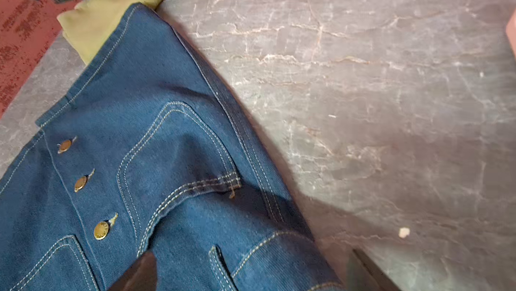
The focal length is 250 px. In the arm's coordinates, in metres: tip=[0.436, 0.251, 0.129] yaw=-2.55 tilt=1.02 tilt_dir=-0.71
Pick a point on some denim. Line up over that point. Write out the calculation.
Denim: pixel (170, 154)
Going straight down, the gripper lands at: (292, 269)
Error right in the picture ≈ -0.137 m
Error up in the picture ≈ 0.102 m
Picture right, in the arm's axes = (cos(yaw), sin(yaw)) = (cos(-2.55), sin(-2.55)) = (-0.830, -0.558)
Picture up, in the arm's axes = (-sin(yaw), cos(yaw)) = (0.558, -0.830)
Move = error right × picture right + error up × picture up = -0.137 × (-0.830, -0.558) + 0.102 × (0.558, -0.830) = (0.171, -0.008) m
Target = tip + move = (0.436, 0.251) + (0.171, -0.008) = (0.607, 0.243) m
Length of the move = √(0.171² + (-0.008)²) = 0.171 m
Lined up already (within 0.02 m)? 0.171 ≥ 0.02, so no
